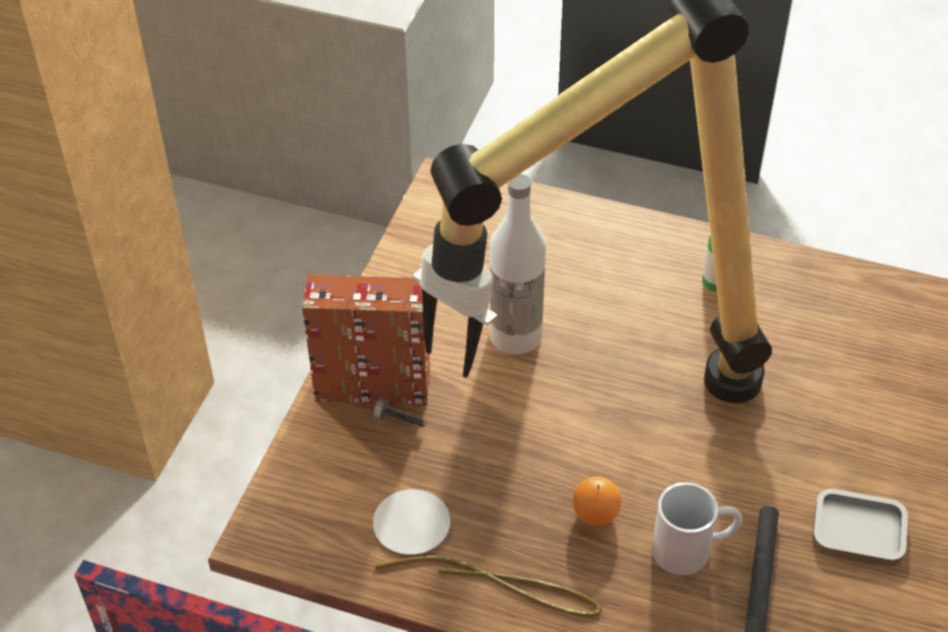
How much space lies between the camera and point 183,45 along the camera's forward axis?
3.207m

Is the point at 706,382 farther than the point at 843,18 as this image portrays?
No

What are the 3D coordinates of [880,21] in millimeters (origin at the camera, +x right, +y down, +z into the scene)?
(1058, -768, 3906)

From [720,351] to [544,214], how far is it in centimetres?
41.7

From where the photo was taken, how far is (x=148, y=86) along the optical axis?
2.512 meters

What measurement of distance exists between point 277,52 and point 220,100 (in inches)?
9.12

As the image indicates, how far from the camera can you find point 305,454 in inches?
79.56

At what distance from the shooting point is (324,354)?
6.570 feet

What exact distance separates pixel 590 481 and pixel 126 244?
1.047 metres

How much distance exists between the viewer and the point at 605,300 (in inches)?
86.74

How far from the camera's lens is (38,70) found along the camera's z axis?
2.177 meters

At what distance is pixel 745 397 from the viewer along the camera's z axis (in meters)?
2.063

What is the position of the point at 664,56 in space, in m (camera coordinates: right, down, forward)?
(0.200, -0.272, 1.576)

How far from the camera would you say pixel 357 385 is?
205.0 cm

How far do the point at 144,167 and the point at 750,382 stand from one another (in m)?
1.129

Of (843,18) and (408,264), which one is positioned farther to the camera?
(843,18)
